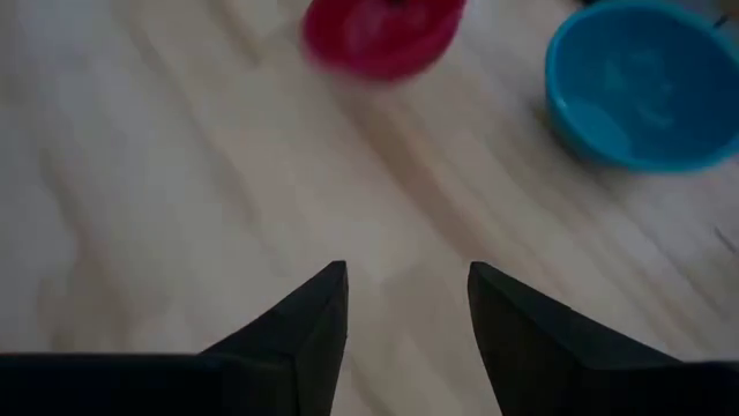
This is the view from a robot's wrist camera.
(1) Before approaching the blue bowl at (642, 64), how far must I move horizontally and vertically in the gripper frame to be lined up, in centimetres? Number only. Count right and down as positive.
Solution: (22.8, -6.1)
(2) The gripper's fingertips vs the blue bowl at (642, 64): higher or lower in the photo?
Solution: lower
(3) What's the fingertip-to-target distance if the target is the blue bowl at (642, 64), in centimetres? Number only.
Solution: 34.6
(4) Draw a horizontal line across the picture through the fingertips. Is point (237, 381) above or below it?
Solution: below
